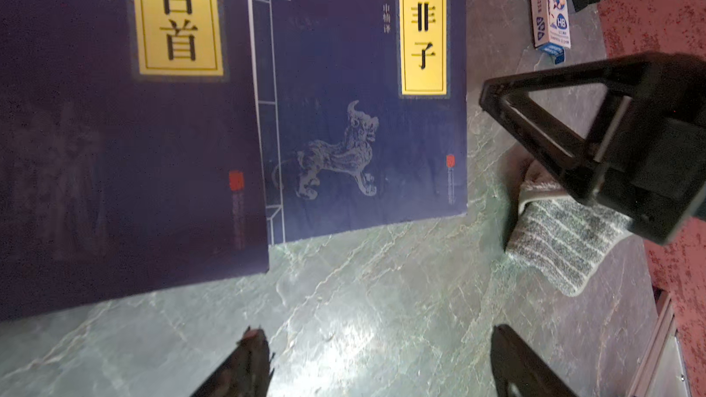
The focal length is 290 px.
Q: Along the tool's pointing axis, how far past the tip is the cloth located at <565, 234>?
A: The cloth located at <565, 234>: 5.7 inches.
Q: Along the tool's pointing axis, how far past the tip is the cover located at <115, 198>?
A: The cover located at <115, 198>: 1.3 inches.
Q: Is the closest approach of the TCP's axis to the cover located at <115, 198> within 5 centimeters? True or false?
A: false
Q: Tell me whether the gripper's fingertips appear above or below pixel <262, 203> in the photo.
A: The gripper's fingertips appear below pixel <262, 203> in the photo.
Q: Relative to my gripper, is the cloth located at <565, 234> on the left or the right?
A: I'm going with right.
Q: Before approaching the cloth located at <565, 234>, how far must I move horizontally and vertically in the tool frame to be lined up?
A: You'd move 6.3 inches to the right and 2.8 inches down.
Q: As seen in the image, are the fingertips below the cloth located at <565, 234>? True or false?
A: True.
